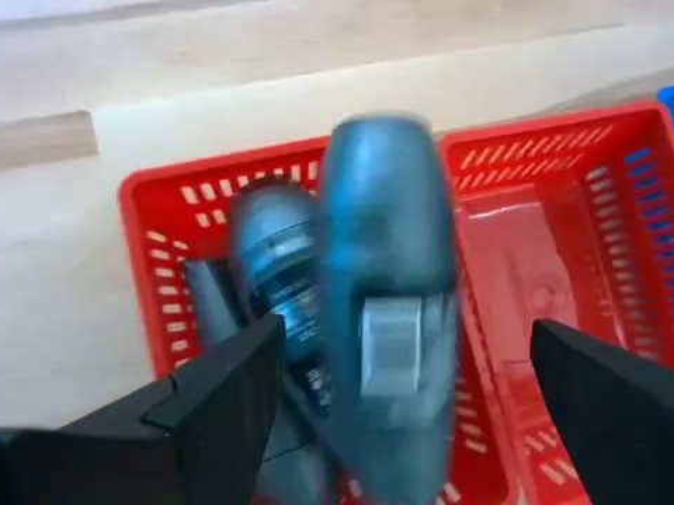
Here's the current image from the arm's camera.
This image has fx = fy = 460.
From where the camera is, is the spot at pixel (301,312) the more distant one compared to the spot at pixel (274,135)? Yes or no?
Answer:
no
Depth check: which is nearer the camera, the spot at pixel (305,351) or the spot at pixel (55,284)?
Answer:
The spot at pixel (305,351) is nearer.
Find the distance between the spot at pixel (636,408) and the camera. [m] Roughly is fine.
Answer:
Depth: 0.07 metres.
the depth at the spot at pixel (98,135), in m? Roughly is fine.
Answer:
0.21 metres from the camera.
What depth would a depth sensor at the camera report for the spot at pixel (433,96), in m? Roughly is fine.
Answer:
Around 0.25 metres.
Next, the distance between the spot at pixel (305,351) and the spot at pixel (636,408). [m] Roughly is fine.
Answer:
0.10 metres
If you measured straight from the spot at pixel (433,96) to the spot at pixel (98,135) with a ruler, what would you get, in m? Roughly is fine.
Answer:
They're about 0.17 metres apart.
